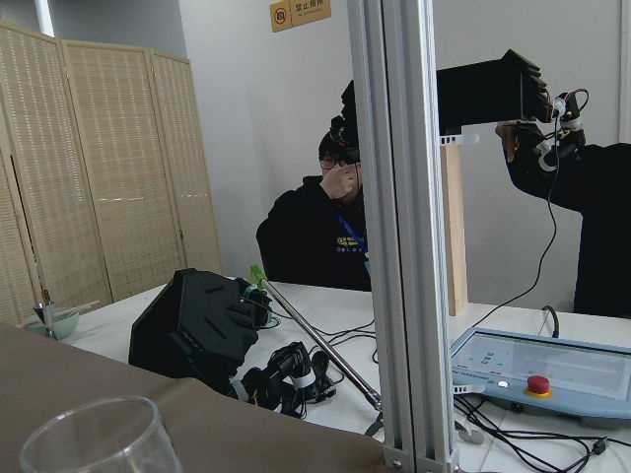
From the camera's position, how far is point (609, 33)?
1816 millimetres

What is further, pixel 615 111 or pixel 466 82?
pixel 615 111

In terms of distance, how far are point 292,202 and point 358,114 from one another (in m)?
1.076

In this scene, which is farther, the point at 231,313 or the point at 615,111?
the point at 615,111

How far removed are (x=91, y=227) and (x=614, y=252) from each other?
6.232ft

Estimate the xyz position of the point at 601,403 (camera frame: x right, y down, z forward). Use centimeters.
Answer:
(39.1, 23.1, 62.2)

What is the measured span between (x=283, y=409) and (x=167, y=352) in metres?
0.218

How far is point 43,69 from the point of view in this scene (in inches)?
68.46

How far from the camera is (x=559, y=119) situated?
3.135ft

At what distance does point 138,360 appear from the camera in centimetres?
76.8

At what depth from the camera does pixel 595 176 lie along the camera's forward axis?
3.768ft

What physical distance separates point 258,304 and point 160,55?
1.708m

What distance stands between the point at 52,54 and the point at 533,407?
2018 mm

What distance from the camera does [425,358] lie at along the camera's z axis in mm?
405

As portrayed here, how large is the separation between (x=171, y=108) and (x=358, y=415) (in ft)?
6.607

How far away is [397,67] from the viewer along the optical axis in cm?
35.6

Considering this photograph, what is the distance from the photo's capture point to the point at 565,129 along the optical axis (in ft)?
3.283

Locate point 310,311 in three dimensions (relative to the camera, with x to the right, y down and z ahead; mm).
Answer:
(-17, 200, 1186)

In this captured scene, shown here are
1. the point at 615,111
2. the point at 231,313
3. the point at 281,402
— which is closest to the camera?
the point at 281,402

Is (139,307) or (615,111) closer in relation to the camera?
(139,307)

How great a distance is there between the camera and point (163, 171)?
2255 millimetres

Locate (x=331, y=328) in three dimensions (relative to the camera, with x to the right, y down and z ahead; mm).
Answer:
(35, 219, 1064)

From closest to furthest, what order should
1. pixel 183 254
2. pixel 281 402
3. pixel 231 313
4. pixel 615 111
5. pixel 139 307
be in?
pixel 281 402 < pixel 231 313 < pixel 139 307 < pixel 615 111 < pixel 183 254
